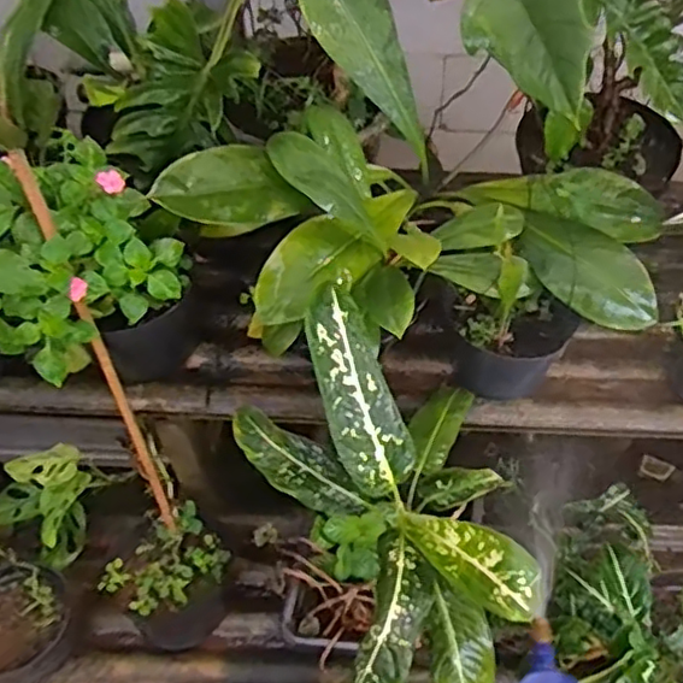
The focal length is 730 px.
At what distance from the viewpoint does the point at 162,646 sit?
1096 mm

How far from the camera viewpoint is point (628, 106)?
3.429ft

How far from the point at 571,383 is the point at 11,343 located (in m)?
0.692

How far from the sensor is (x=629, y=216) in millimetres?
915

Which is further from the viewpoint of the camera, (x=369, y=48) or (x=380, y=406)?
(x=369, y=48)

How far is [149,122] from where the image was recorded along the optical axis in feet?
3.267

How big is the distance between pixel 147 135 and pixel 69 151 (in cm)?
17.2

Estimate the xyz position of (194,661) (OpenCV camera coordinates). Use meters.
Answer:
(-0.206, 0.459, 1.080)

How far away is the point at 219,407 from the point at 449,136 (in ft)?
3.349

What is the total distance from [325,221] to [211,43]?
0.297 metres

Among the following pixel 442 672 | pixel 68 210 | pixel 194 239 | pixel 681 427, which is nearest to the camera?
pixel 442 672

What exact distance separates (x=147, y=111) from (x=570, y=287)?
0.593m

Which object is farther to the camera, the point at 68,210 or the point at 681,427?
the point at 681,427

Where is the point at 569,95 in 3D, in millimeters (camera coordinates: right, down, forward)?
(178, -193, 552)

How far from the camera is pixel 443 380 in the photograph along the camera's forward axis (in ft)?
3.360

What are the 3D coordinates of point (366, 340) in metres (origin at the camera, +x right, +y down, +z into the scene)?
(0.029, -0.002, 0.781)

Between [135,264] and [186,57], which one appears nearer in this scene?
[135,264]

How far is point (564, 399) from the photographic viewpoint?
97.3 cm

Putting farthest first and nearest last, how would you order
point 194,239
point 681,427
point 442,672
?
point 194,239 > point 681,427 > point 442,672

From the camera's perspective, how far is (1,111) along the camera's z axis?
40.68 inches

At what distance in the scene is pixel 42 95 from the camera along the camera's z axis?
107.8 cm

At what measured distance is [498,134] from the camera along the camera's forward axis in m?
1.010

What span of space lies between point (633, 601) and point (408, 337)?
1.558ft
